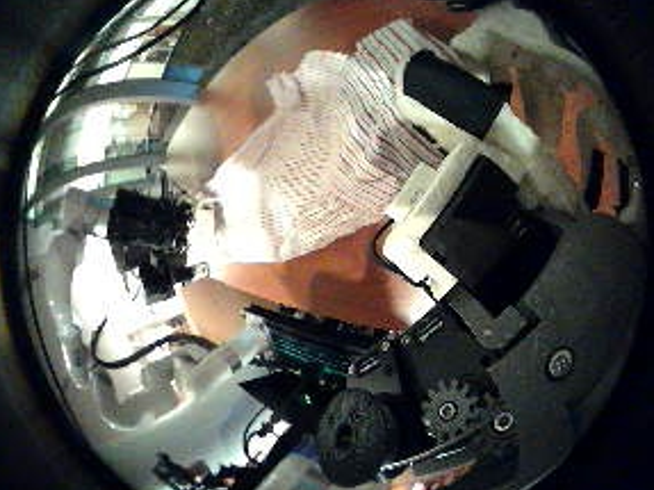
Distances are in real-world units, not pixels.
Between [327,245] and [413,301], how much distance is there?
0.14 meters

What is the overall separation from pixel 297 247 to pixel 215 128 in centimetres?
39.4

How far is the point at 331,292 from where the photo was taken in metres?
0.27

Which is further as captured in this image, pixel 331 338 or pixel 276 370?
pixel 276 370

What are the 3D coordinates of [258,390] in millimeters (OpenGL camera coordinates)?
(-214, -454, -411)

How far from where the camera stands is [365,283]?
0.24 meters

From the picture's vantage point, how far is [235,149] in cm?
31.0

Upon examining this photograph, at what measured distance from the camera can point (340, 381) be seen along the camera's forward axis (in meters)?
0.41

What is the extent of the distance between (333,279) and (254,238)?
16.5 centimetres

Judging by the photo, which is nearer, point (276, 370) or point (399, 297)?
point (399, 297)

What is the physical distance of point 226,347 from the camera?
0.43 meters

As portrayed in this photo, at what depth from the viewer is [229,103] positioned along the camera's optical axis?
0.963 feet

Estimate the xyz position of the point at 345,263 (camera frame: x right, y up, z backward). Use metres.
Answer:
(0.026, -0.026, -0.246)

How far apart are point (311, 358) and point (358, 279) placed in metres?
0.36

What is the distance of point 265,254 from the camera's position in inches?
12.01

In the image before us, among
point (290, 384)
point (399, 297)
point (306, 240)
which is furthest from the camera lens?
point (290, 384)

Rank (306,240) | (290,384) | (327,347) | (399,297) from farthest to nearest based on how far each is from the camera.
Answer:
(290,384) → (327,347) → (306,240) → (399,297)

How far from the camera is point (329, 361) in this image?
1.337 feet

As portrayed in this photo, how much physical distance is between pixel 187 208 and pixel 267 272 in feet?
0.66

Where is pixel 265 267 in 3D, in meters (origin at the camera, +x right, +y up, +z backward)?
(-0.128, -0.047, -0.344)

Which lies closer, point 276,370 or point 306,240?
point 306,240

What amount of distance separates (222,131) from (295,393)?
692 millimetres

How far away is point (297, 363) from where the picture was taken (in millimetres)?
489
